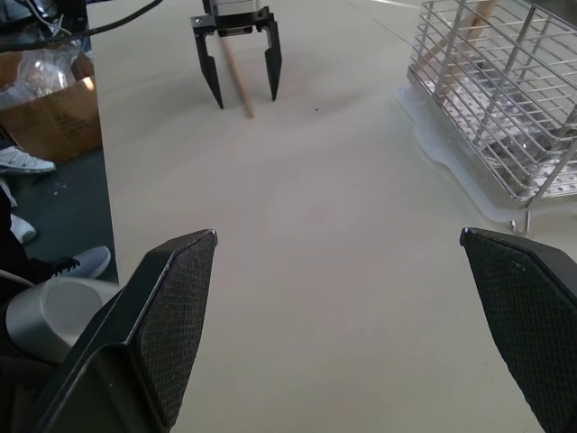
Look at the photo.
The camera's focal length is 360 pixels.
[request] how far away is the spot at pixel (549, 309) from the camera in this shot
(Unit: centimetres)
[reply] 6.6 centimetres.
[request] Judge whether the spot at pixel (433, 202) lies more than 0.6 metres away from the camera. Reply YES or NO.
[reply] NO.
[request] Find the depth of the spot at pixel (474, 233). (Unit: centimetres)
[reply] 9.4 centimetres.
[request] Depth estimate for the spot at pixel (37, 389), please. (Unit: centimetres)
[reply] 28.3 centimetres.
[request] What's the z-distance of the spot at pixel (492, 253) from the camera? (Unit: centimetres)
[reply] 8.6 centimetres.
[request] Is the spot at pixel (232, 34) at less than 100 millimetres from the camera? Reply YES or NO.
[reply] NO.
